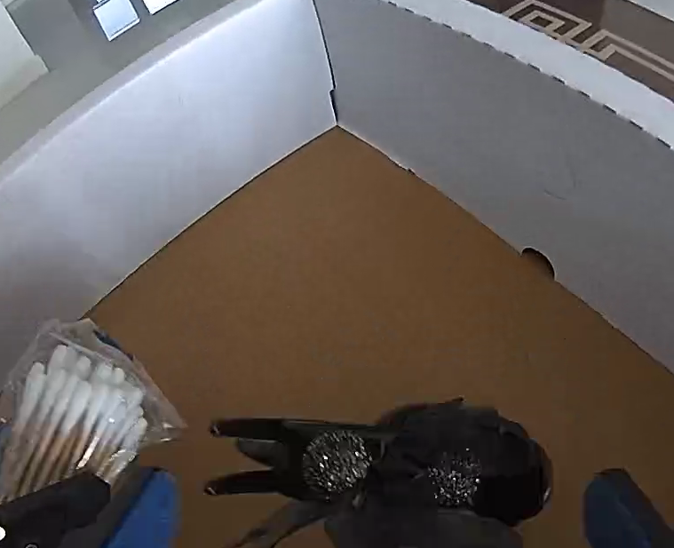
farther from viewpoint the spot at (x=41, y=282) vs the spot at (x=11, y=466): spot at (x=41, y=282)
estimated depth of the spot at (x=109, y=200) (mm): 244
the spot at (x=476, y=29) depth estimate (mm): 177
